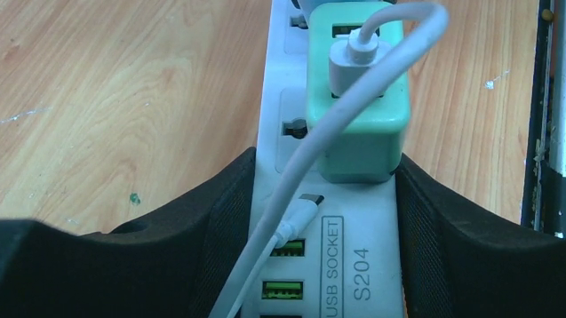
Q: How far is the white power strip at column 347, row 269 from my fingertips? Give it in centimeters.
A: 4.6
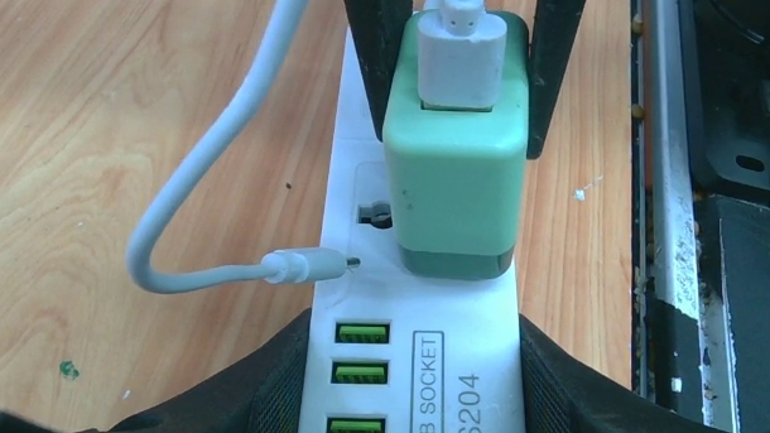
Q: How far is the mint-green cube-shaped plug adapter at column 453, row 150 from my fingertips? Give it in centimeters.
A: 6.7
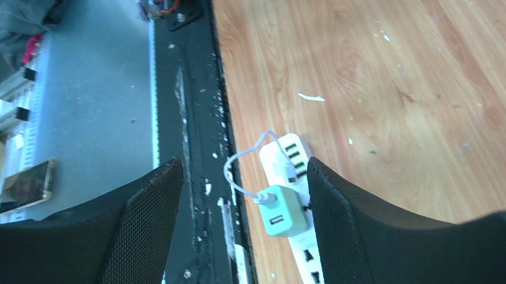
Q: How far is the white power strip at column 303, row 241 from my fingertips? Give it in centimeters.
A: 15.6
